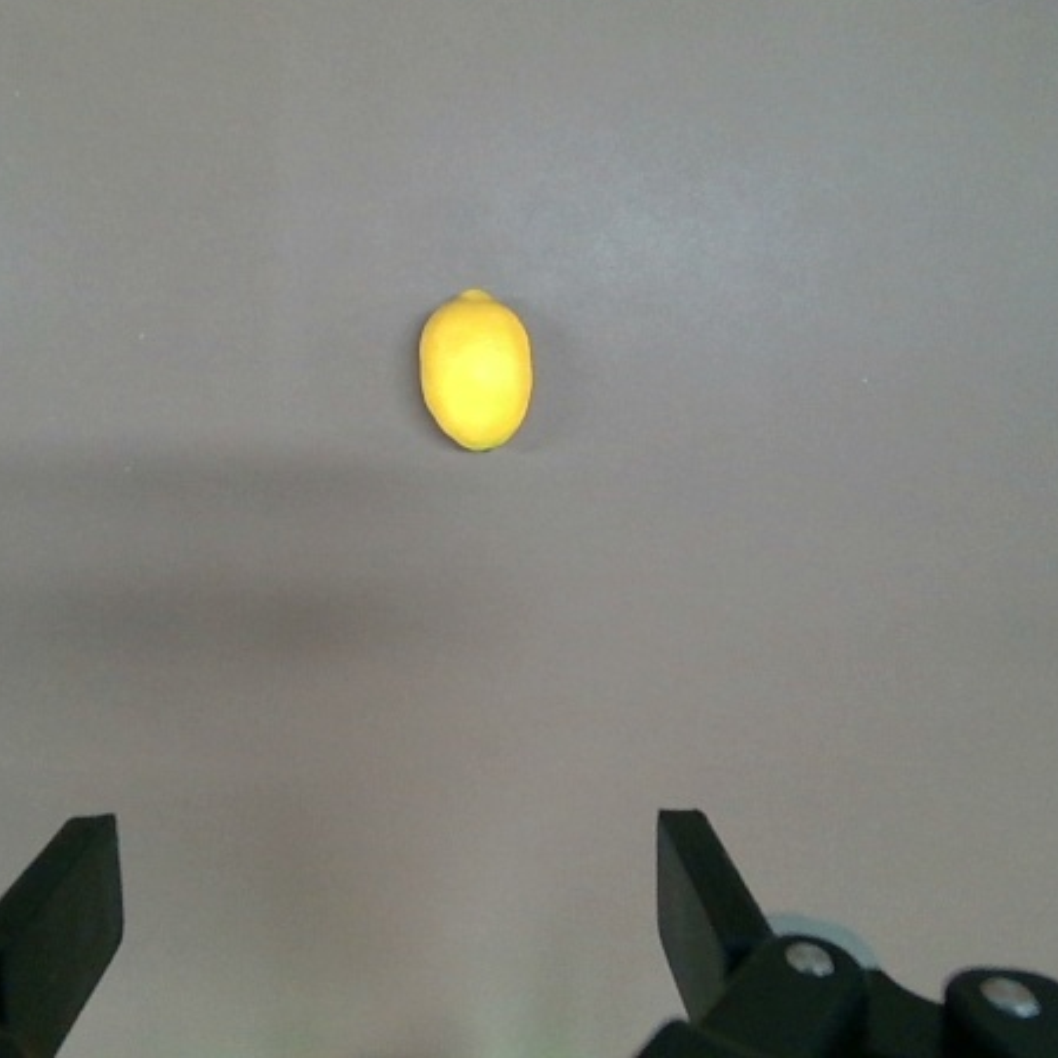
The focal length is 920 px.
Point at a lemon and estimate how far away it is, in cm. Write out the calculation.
Location: (477, 349)
Edges: (475, 291), (475, 451)
Size in the image = 451 − 291 = 160 px
Real size ≈ 9.0 cm
Depth = focal length × real size / size in the image = 920 × 9.0 / 160 = 51.8 cm
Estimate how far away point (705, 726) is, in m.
0.591
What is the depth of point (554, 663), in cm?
58.5
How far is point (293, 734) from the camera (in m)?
0.597
